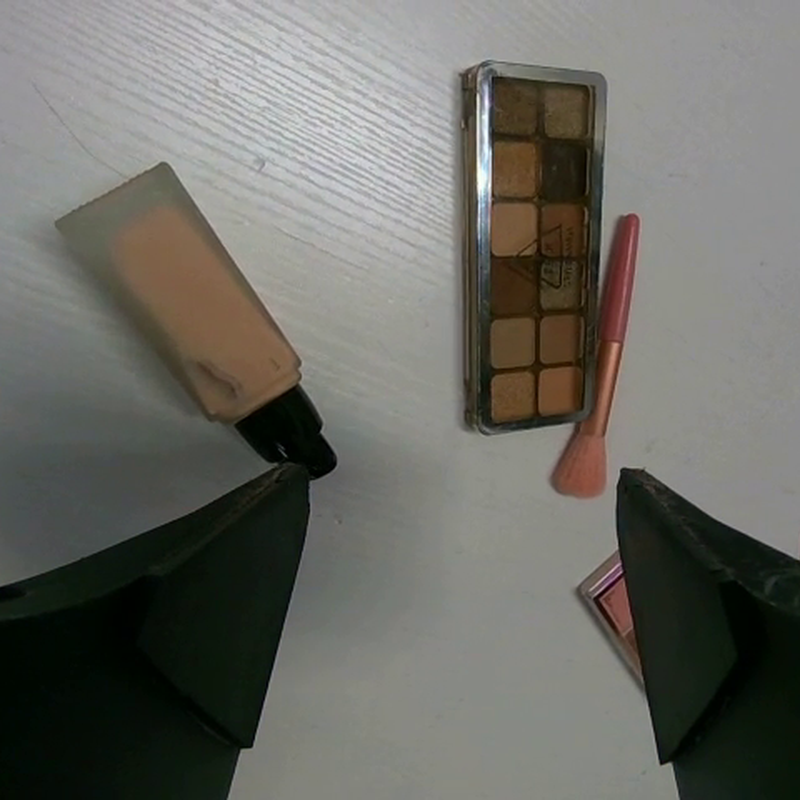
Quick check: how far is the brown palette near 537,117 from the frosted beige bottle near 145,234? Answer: 14 centimeters
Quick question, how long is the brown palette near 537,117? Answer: 13 centimeters
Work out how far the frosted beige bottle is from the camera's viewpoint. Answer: 17 centimeters
